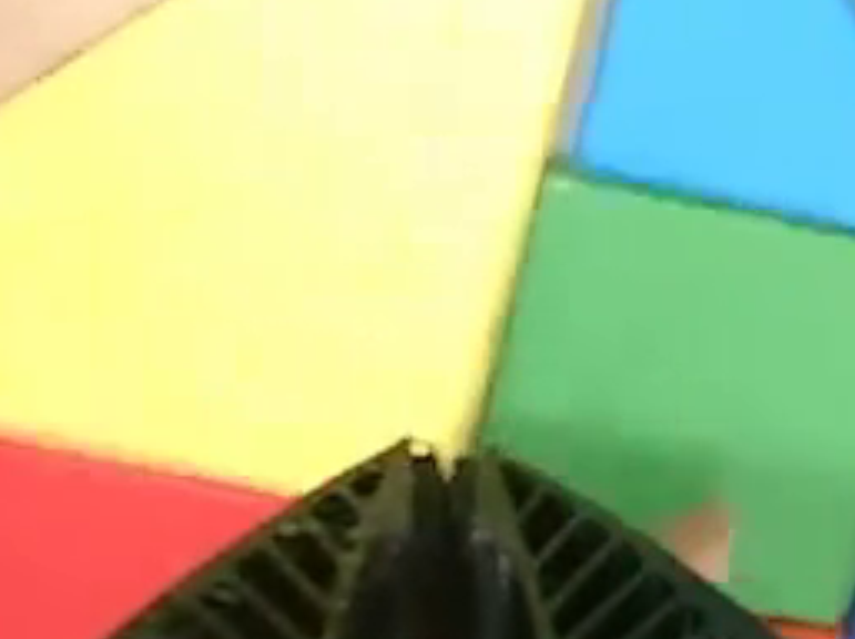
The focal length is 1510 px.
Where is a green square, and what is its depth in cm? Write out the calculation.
Location: (696, 351)
Edges: (678, 518), (757, 215)
Size in the image = sqrt((757 - 678)^2 + (518 - 215)^2) = 313 px
Actual size: about 2.8 cm
Depth = focal length * actual size / size in the image = 1510 * 2.8 / 313 = 13.5 cm
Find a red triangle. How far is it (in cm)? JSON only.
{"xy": [4, 557], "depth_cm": 13.6}
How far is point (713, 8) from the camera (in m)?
0.120
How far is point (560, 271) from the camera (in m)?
0.125
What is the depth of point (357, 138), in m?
0.123
